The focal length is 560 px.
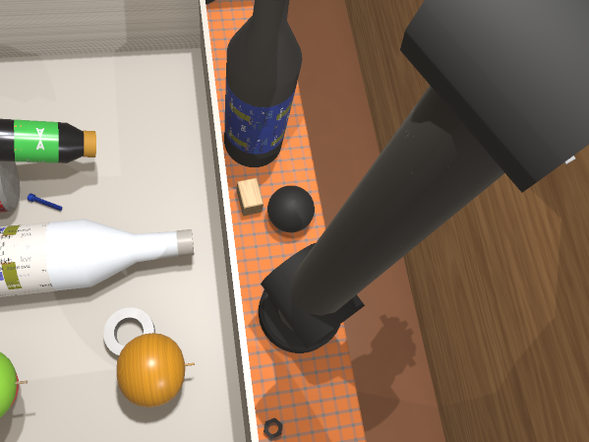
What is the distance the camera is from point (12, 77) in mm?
714

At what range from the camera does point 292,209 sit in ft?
2.129

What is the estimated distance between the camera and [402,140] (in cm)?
28.8

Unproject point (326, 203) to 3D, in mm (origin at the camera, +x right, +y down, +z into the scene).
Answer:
(82, -45, 1402)

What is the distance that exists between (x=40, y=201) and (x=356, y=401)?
1.446 ft

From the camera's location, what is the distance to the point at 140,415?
0.603m

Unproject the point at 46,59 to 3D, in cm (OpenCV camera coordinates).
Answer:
(-32.6, -21.2, 72.9)

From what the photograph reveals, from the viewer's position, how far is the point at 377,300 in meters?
1.336

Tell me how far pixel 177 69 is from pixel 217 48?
6.6 centimetres

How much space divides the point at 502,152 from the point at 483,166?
3.6cm

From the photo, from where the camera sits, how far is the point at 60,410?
0.594 metres

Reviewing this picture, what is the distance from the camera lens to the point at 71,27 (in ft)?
2.254

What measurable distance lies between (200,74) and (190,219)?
207mm

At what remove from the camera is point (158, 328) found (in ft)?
2.086

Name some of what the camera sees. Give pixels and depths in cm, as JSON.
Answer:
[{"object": "bottle", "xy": [22, 260], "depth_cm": 56.8}]
